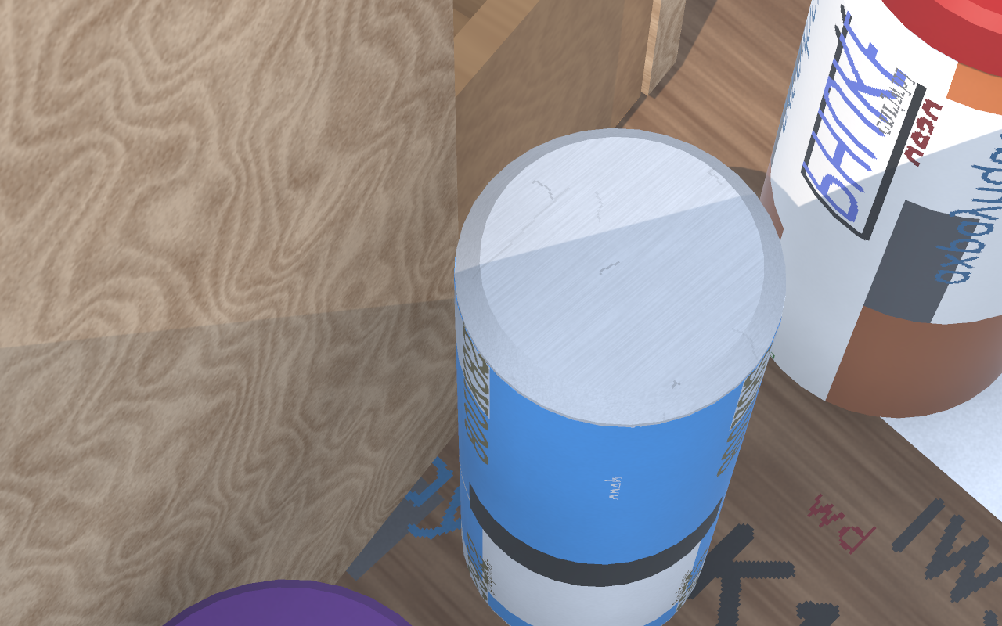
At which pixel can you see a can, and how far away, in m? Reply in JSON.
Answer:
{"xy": [607, 372], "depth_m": 0.305}

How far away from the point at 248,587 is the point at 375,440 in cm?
7.0

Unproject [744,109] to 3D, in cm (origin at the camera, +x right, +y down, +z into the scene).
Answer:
(5.9, -4.9, 48.2)

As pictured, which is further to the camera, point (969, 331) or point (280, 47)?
point (969, 331)

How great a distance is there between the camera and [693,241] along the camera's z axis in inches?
12.39

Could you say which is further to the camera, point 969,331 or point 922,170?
point 969,331

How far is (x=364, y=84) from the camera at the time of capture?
0.285 metres

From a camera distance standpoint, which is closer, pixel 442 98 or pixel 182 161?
pixel 182 161

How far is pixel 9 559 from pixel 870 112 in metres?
0.165

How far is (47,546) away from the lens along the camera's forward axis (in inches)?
11.07

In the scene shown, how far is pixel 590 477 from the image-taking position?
0.327 meters

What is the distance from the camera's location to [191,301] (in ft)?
0.905

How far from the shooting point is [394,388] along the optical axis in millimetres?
384

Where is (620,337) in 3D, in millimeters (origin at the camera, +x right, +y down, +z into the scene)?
(18, 4, 307)

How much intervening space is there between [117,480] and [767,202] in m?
0.175

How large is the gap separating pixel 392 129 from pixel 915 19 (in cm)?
8.7

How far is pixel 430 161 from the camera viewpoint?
328 mm

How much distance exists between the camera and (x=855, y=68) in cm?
34.1
